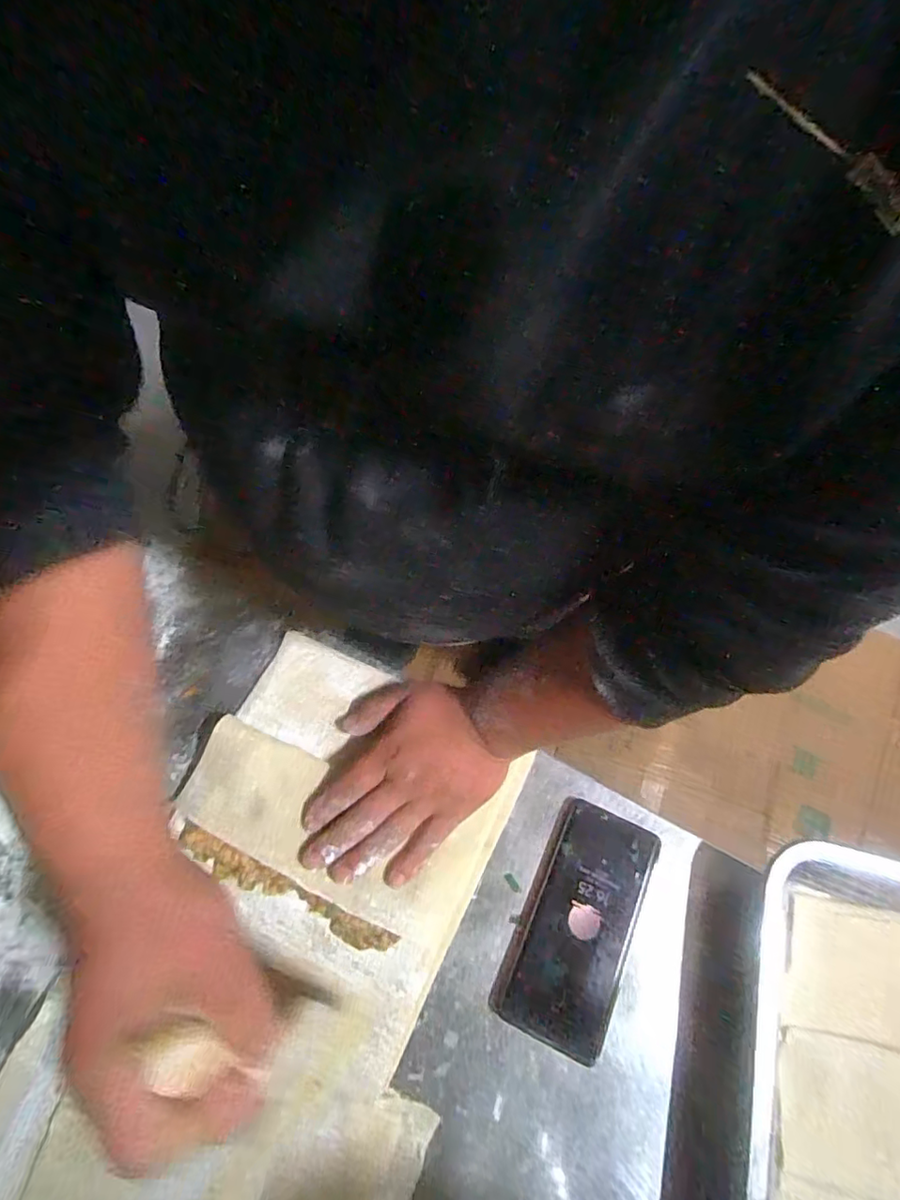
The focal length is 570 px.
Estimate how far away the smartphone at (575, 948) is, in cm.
42.7
